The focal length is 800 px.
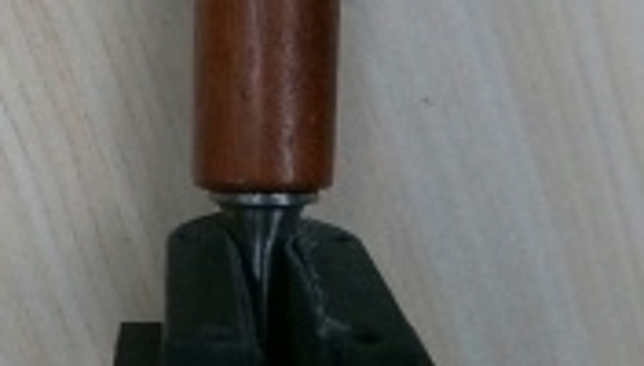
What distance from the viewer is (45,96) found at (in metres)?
0.107

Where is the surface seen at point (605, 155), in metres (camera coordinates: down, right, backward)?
(-0.004, 0.042, -0.130)

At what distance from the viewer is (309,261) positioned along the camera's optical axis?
87 mm

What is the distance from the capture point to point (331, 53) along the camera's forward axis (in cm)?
8.8

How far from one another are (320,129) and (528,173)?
5.0 cm

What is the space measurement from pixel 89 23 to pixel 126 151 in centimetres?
1.8

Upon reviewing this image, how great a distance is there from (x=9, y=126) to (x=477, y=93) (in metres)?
0.068

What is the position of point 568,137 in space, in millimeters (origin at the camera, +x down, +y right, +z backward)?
(-7, 36, -129)

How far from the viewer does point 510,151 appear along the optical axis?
0.414 feet

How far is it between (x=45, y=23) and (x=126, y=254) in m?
0.034

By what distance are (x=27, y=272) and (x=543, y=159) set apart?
79 millimetres

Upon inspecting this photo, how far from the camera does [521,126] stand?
0.126m

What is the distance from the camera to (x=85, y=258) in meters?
0.110

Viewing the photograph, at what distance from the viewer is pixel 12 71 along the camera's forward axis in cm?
10.6

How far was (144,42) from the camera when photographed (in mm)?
111

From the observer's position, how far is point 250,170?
0.283 ft

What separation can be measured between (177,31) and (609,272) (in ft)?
0.249

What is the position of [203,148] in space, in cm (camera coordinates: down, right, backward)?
(-0.4, -1.3, -8.8)
